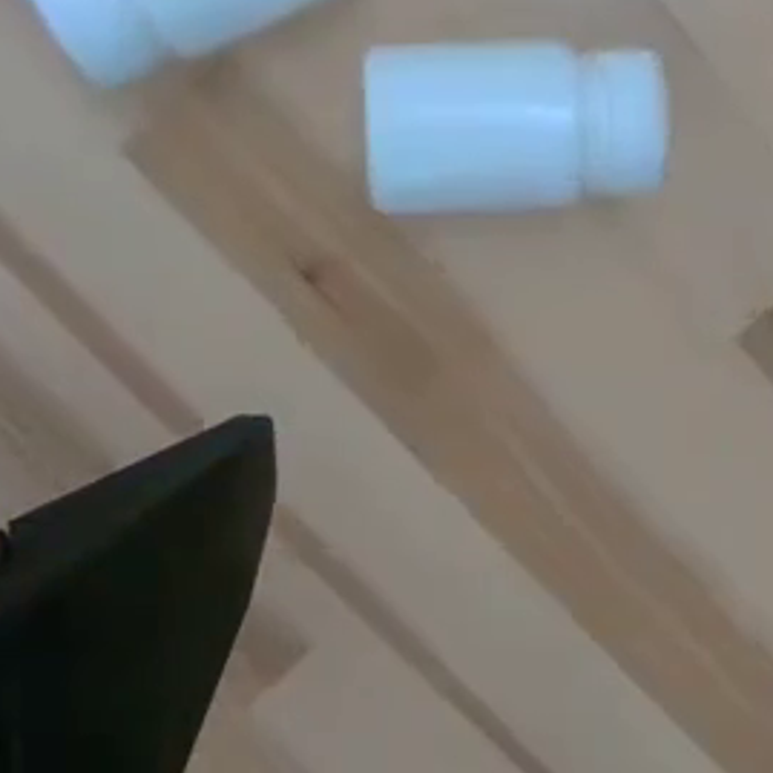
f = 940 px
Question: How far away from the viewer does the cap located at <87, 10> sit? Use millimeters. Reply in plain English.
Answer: The cap located at <87, 10> appears at a camera distance of 202 millimeters.

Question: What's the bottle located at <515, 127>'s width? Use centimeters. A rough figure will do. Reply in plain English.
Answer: To grasp the bottle located at <515, 127>, the gripper must open about 4 centimeters.

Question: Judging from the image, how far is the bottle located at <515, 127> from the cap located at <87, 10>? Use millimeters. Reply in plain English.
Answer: Measured point to point, the bottle located at <515, 127> and the cap located at <87, 10> are 97 millimeters apart.

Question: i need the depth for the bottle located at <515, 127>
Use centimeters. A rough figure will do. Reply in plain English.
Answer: The estimated depth of the bottle located at <515, 127> from the camera is 21 centimeters.

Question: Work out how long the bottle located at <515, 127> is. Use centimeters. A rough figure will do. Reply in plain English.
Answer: Judging from the image, the bottle located at <515, 127> is about 7 centimeters long.

